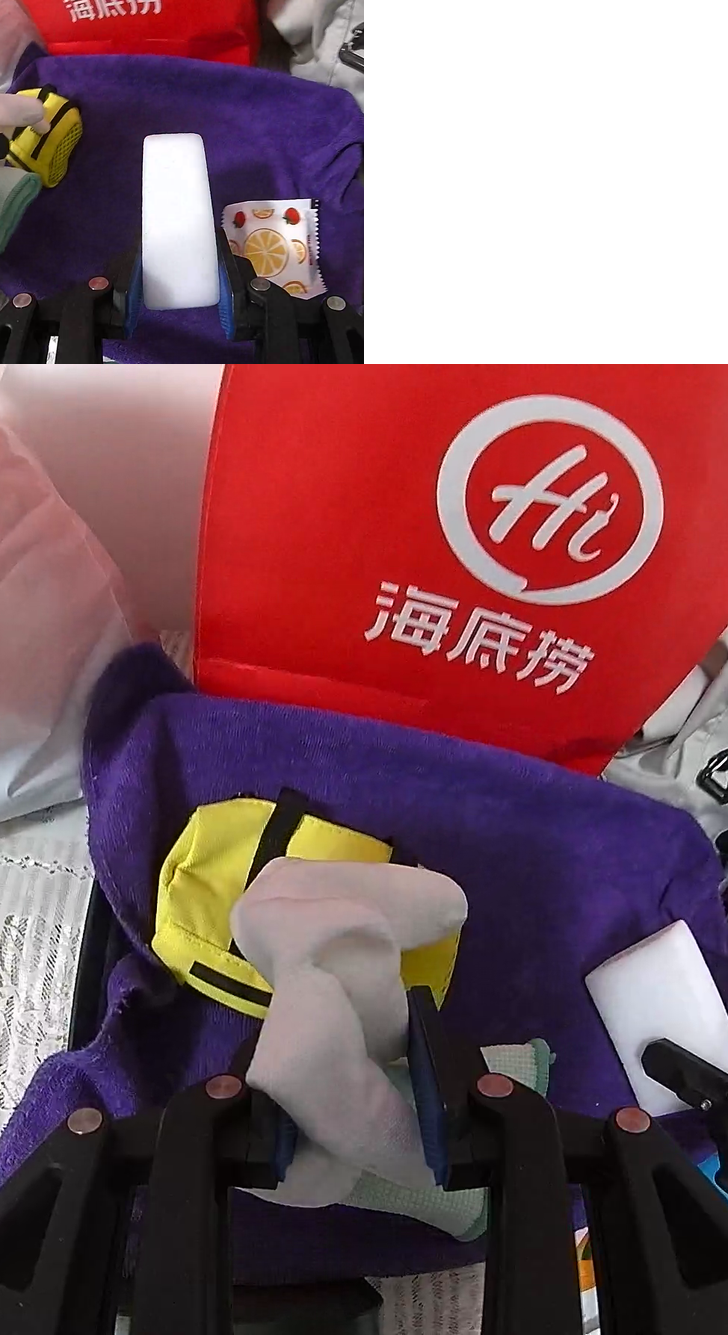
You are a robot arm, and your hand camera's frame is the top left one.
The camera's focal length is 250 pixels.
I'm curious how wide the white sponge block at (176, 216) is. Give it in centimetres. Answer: 2.9 cm
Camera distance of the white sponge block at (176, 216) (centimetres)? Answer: 9.9 cm
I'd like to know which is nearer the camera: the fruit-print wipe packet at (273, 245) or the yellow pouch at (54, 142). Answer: the fruit-print wipe packet
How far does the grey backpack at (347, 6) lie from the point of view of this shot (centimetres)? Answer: 12.5 cm
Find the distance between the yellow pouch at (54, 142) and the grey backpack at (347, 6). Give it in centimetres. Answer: 24.4 cm
